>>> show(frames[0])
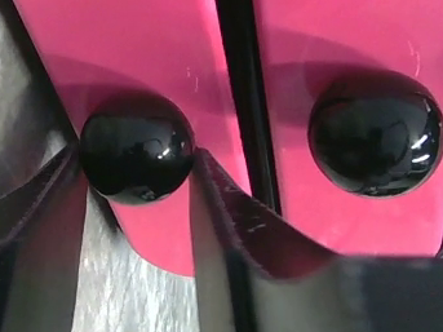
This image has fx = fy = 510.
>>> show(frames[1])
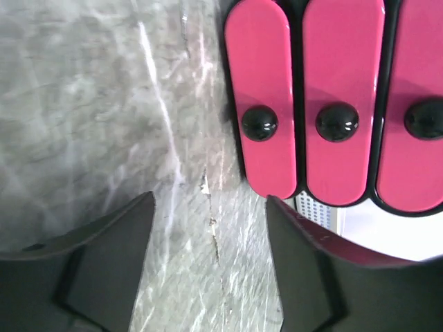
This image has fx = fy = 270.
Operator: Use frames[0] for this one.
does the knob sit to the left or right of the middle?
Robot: left
